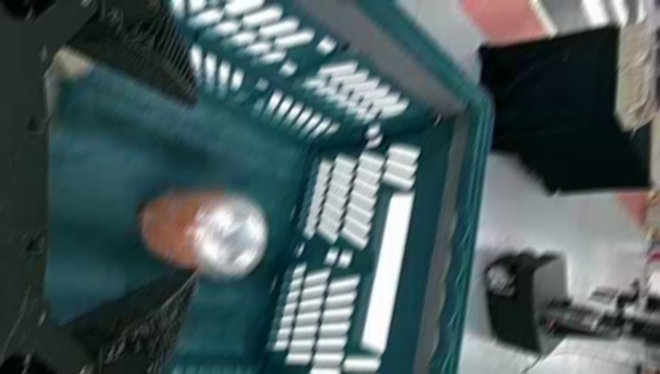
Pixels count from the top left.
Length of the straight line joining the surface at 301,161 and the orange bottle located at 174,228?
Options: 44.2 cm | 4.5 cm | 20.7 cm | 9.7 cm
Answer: 20.7 cm
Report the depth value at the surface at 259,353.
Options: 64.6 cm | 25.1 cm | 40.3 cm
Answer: 40.3 cm
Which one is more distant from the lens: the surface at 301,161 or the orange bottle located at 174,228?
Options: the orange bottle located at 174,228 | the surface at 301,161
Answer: the surface at 301,161
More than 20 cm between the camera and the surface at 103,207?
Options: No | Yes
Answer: Yes
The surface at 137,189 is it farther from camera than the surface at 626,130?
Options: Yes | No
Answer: No
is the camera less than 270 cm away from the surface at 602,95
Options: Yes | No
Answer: Yes
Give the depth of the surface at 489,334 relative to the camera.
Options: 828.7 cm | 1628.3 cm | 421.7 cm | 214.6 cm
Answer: 214.6 cm
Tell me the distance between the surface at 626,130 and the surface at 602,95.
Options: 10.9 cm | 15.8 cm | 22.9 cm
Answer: 22.9 cm
